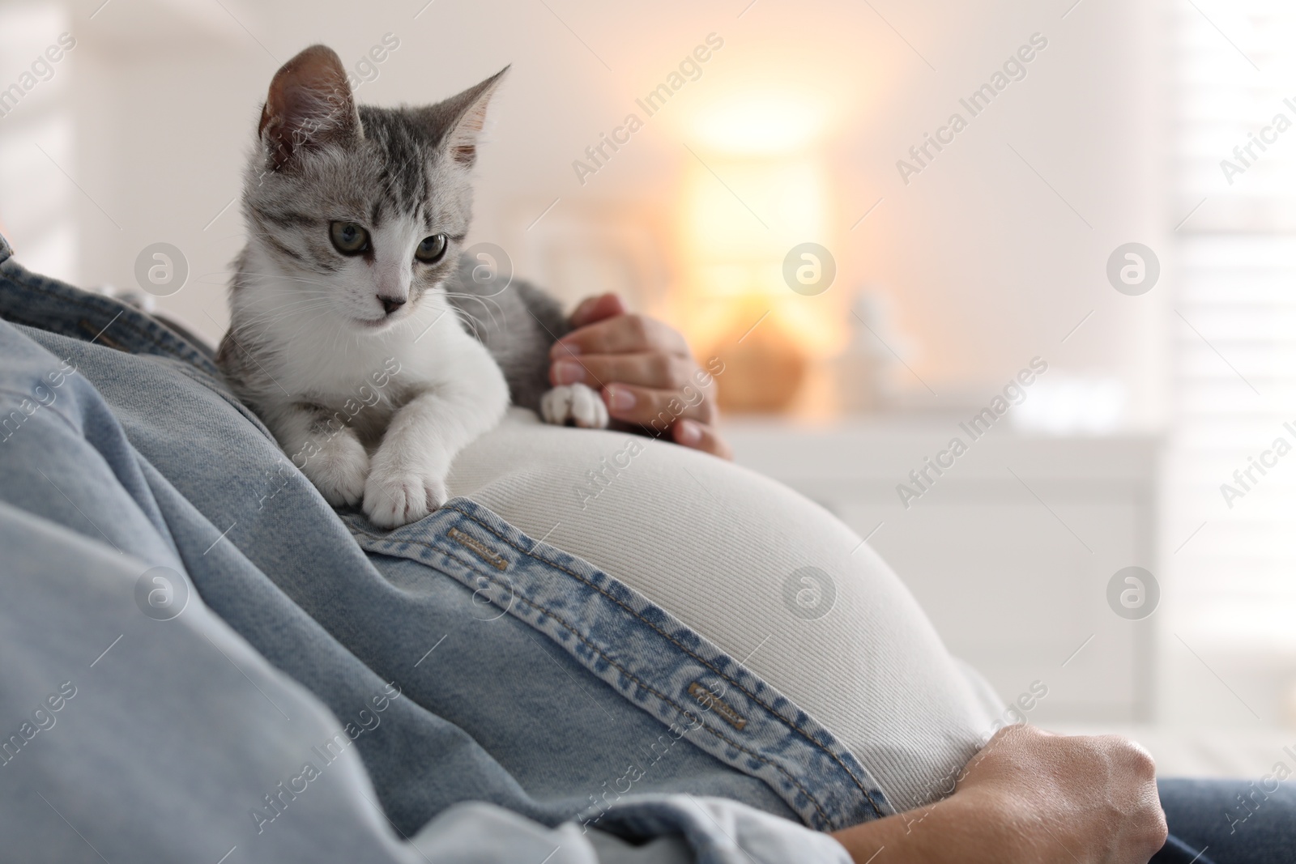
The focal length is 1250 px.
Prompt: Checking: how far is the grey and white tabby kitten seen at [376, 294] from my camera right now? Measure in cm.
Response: about 52 centimeters

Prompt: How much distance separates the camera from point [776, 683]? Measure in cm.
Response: about 39 centimeters

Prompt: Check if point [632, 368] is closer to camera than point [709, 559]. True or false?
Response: false

